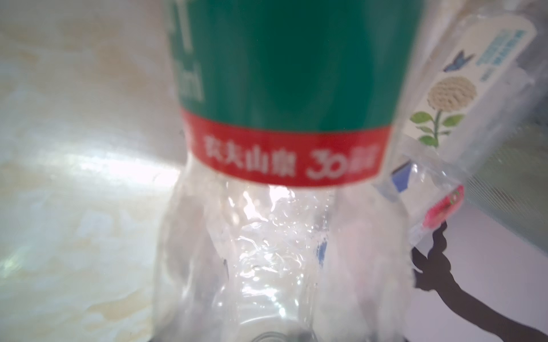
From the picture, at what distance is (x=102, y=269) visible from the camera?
11.3 cm

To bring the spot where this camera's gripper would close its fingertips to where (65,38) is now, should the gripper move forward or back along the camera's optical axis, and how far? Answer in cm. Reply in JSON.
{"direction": "back", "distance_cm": 3.2}

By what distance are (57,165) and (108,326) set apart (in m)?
0.13

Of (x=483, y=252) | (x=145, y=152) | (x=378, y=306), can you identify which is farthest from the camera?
(x=483, y=252)

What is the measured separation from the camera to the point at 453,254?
46.1cm

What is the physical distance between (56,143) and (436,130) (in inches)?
7.95

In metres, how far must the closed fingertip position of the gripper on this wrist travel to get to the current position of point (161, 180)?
0.07

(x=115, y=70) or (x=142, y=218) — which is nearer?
(x=115, y=70)

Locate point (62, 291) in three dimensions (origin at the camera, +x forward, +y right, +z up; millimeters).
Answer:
(109, -123, -69)

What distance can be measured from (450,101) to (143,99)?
17.3cm

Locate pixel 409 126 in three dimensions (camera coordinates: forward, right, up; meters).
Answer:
(0.143, 0.099, 0.025)

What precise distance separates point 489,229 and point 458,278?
0.12 meters

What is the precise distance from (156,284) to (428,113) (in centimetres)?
22.5

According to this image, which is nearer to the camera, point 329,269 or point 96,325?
point 96,325

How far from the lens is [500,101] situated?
0.377ft

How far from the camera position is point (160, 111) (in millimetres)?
85

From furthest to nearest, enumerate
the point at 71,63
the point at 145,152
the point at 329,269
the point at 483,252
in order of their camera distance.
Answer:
the point at 483,252, the point at 329,269, the point at 145,152, the point at 71,63

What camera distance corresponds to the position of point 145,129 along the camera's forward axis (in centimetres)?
8.6

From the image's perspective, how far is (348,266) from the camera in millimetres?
181

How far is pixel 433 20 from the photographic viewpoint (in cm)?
12.4

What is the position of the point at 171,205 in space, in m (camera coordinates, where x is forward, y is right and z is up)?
(0.111, -0.062, -0.023)

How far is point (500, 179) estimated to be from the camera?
0.17m

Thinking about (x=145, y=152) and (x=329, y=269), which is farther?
(x=329, y=269)

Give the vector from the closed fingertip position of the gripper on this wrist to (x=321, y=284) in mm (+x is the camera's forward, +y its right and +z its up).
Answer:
(100, 46, -65)

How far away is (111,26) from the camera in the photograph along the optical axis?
6.5 cm

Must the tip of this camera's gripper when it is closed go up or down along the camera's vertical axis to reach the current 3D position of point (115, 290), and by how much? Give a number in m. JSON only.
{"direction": "down", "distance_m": 0.028}

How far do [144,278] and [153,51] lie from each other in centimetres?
13.7
